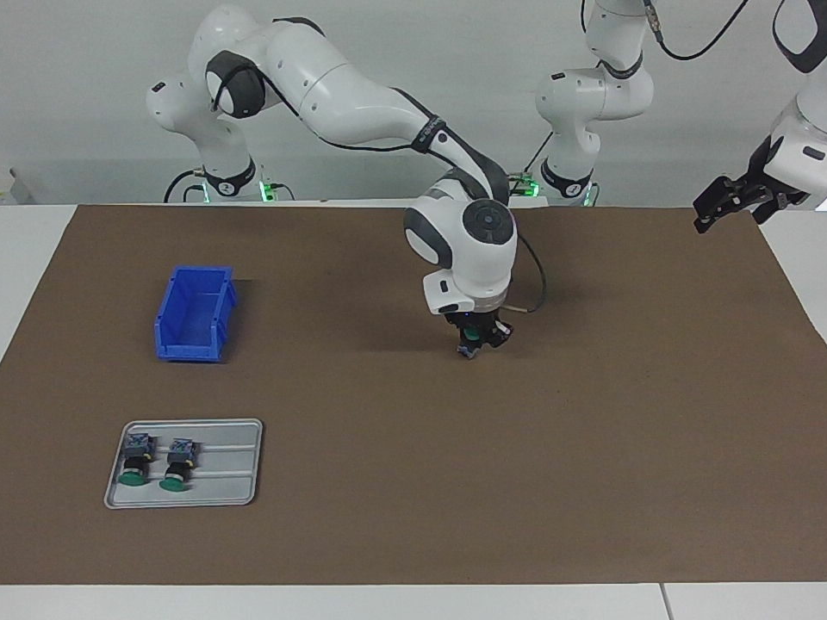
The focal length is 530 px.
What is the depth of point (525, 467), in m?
0.890
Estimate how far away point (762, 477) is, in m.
0.884
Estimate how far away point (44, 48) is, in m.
1.534
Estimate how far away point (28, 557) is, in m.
0.794
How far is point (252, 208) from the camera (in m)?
1.231
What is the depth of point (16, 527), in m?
0.817
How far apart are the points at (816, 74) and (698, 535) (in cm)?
65.8
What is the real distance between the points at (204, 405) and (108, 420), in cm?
16.2
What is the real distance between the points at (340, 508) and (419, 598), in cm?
17.7
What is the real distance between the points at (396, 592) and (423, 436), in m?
0.245
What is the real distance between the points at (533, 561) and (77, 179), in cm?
195.7
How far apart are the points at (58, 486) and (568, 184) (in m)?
1.219
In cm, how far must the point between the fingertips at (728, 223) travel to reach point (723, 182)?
11.9
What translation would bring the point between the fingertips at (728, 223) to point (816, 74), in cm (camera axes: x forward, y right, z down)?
-20.9, -3.9, -12.2
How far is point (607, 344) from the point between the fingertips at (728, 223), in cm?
33.1
